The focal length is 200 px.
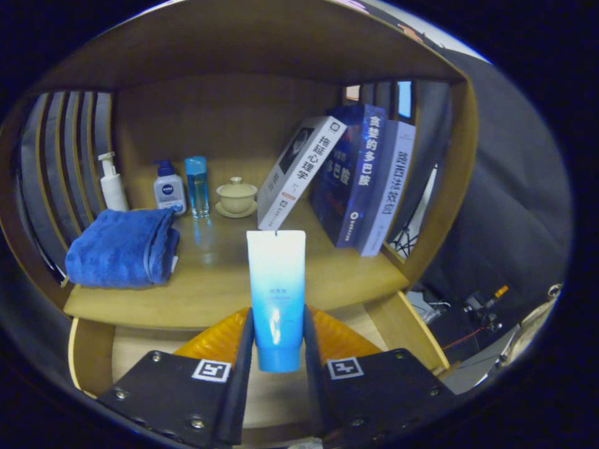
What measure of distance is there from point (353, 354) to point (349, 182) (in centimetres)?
26.9

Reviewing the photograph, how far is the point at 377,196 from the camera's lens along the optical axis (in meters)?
0.286

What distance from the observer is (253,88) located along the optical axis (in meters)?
0.348

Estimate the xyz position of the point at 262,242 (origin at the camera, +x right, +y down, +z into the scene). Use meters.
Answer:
(-0.024, 0.013, 0.130)

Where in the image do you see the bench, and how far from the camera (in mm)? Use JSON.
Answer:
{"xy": [224, 275], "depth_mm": 259}

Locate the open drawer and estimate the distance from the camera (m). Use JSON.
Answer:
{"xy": [138, 352], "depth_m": 0.188}

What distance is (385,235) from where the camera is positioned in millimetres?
315

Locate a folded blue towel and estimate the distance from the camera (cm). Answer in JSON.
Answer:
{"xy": [123, 247], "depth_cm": 19.0}

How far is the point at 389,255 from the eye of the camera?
32.8 cm

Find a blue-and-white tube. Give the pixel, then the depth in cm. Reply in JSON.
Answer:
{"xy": [276, 293], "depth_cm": 12.7}

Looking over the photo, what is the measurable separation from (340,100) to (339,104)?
14 millimetres

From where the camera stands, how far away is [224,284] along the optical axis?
0.243m

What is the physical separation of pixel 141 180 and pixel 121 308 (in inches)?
13.98

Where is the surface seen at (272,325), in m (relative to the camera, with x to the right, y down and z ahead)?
(-0.017, 0.077, 0.119)

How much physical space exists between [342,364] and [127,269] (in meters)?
0.258

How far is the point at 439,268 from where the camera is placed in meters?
0.894

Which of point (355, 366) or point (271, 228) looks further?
point (271, 228)

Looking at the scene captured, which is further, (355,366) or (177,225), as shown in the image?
(177,225)

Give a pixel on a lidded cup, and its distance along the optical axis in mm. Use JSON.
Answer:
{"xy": [236, 196], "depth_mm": 367}

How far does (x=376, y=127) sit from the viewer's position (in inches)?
9.68

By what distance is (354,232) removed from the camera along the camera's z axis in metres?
0.334

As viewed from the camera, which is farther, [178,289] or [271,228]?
[271,228]
